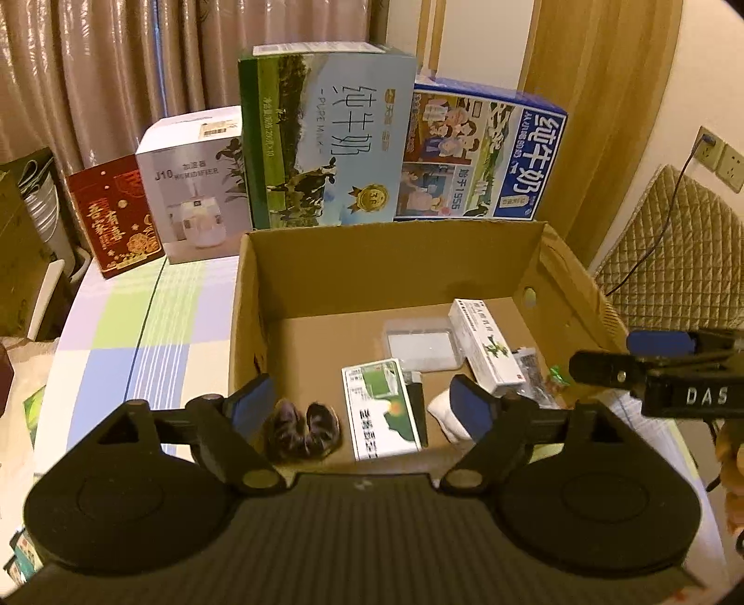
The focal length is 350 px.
Operator: Does the white humidifier box at x=195, y=185 appear somewhere other than left of the photo's centre?
Robot: No.
Operator: Which of the white humidifier box at x=195, y=185 or the green-and-white carton at x=383, y=410 would throw a shadow covering more area if both stood equally far from a single light?
Robot: The white humidifier box.
